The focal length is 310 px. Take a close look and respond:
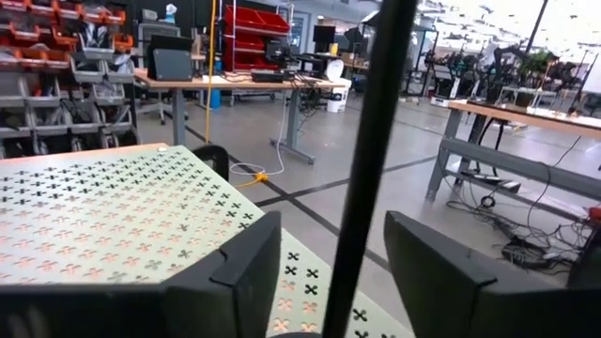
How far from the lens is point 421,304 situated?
0.079m

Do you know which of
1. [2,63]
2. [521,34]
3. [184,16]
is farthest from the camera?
[521,34]

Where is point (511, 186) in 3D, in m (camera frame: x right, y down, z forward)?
(1.666, 0.126, 2.398)

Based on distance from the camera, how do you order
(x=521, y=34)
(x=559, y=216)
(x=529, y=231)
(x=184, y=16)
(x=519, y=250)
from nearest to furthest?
(x=519, y=250) → (x=529, y=231) → (x=559, y=216) → (x=184, y=16) → (x=521, y=34)

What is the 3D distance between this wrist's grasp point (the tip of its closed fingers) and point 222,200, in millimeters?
121

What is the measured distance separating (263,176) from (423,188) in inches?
55.35

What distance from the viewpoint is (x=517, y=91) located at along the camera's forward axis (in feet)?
5.932

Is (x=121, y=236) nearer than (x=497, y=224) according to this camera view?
Yes

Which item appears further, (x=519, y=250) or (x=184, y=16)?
(x=184, y=16)

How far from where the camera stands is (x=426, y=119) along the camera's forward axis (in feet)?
15.550

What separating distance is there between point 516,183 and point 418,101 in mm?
3472

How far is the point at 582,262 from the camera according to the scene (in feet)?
5.440

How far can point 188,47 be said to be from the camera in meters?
1.935

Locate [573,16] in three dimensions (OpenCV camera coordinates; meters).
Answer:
(3.432, -1.955, 3.816)

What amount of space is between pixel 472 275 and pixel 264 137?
135.34 inches

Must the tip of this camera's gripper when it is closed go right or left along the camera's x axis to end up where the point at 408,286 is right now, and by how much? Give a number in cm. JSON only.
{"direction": "right", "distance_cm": 1.9}

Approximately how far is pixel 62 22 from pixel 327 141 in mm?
2659

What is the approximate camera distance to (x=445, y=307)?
0.068 metres

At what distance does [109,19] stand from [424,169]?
2867 mm

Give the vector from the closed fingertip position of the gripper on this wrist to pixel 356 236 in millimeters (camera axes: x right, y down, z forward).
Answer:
(0, -5, -48)

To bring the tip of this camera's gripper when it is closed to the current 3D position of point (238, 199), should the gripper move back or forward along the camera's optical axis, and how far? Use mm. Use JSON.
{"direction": "forward", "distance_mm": 106}

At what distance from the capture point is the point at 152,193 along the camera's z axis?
8.22 inches

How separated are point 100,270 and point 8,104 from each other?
202.6cm

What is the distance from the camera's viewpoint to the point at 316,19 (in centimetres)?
505.8

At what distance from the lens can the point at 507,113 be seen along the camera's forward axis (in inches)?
65.16

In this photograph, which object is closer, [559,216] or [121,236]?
[121,236]

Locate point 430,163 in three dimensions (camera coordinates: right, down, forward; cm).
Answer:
(138.8, -7.4, 327.7)
